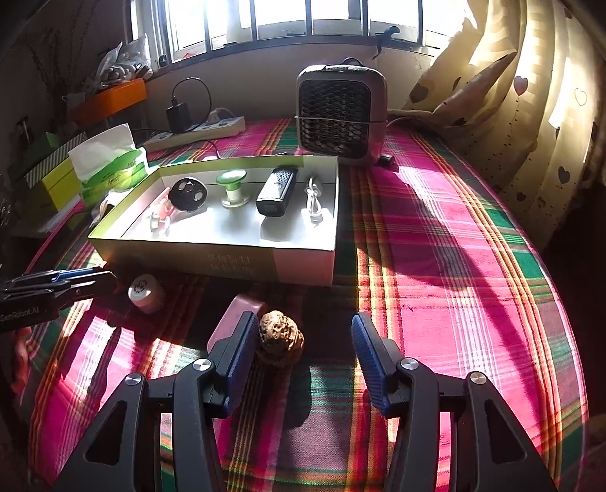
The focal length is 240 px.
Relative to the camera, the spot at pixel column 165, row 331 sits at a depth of 14.6 centimeters.
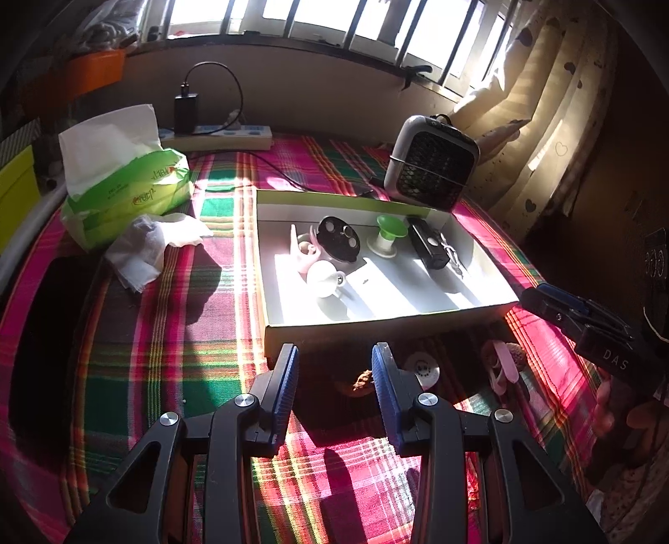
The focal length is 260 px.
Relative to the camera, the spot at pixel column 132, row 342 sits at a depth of 13.1 centimeters.
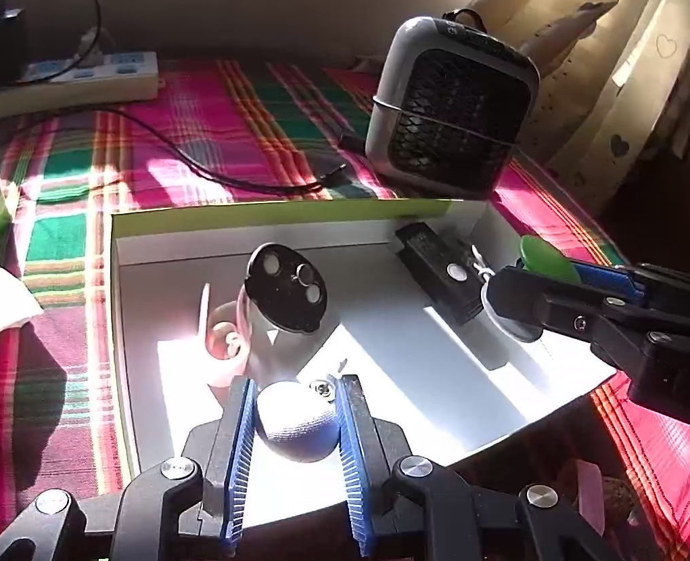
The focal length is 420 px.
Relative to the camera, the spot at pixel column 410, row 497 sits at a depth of 7.5 centimeters.
